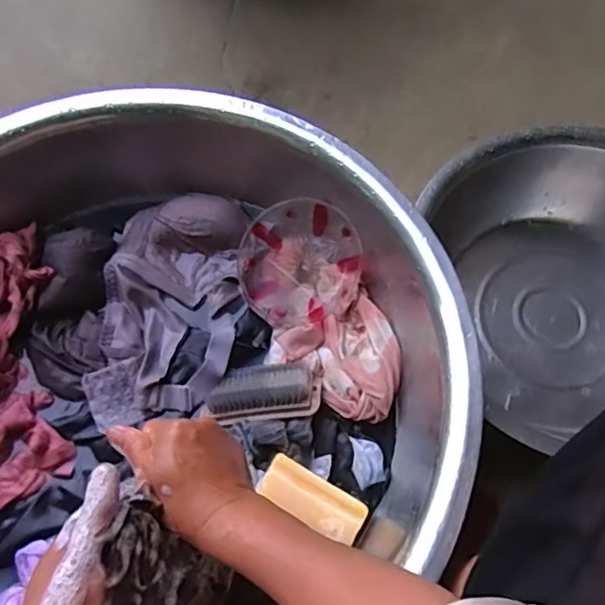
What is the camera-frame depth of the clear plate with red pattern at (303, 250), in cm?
69.6
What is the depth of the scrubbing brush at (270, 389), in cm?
62.0
